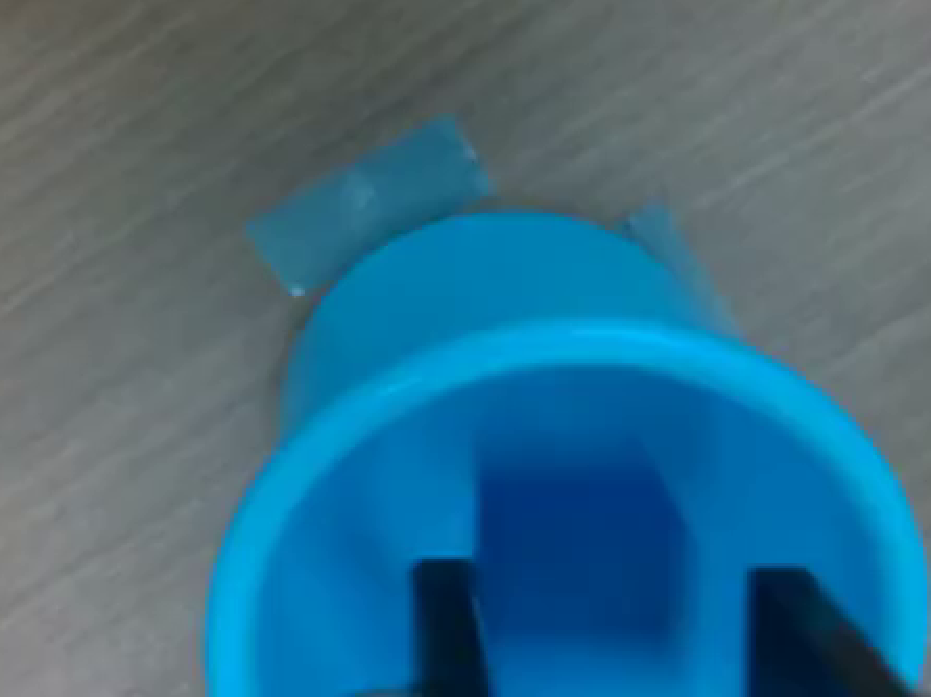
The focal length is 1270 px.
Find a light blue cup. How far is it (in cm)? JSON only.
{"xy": [514, 399], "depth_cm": 24.1}
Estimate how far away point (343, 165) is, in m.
0.23
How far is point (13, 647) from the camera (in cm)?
26.4
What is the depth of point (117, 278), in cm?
23.9
